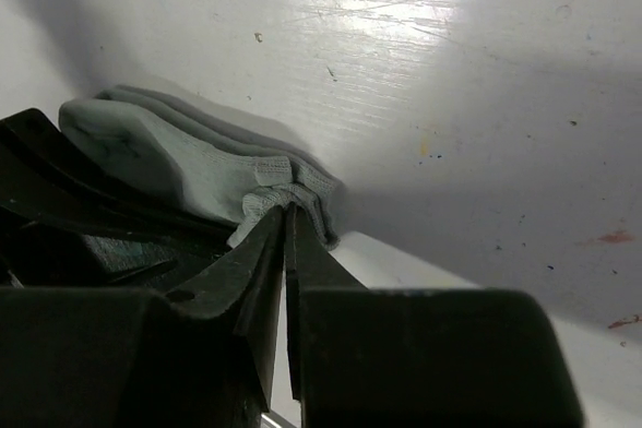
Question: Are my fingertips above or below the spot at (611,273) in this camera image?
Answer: The fingertips appear above the spot at (611,273) in the camera image.

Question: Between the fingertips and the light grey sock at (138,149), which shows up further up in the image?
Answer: In the image, the light grey sock at (138,149) appears further up.

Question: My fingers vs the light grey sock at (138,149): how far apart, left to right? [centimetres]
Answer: It's 6.3 centimetres left.

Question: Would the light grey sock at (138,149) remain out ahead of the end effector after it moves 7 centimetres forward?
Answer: no

